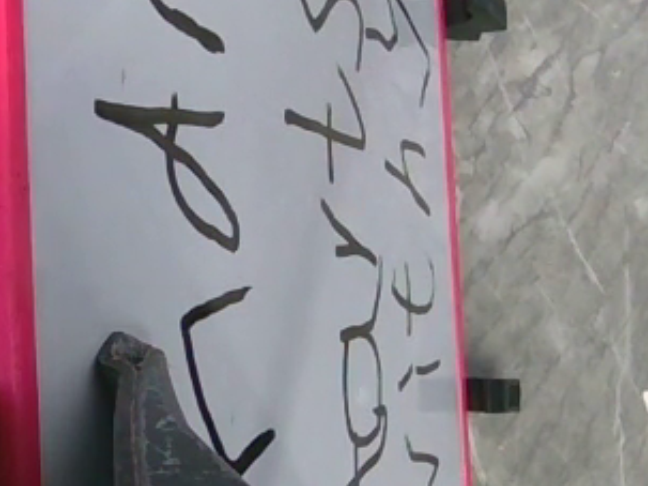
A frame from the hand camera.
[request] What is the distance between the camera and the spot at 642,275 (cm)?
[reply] ~42.7 centimetres
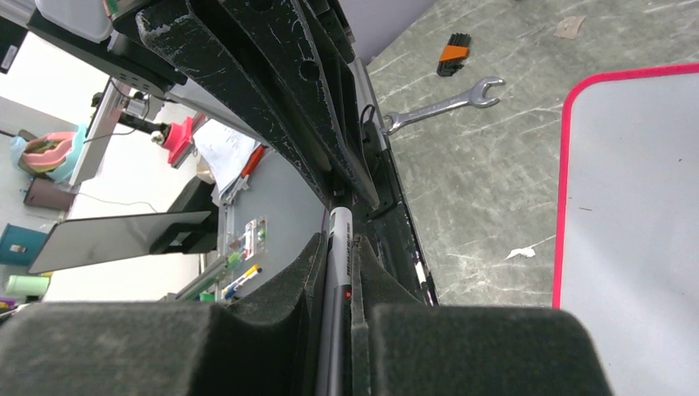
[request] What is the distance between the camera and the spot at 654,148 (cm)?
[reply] ~23.4 centimetres
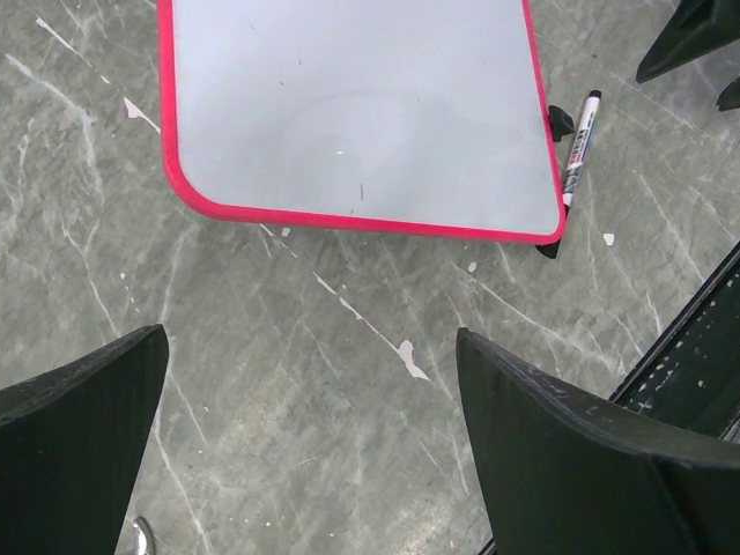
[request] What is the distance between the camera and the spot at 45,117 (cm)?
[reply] ~38.5 centimetres
